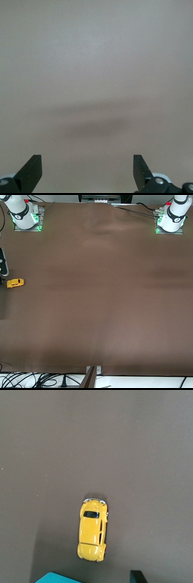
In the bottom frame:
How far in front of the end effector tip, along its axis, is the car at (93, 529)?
Something like 196mm.
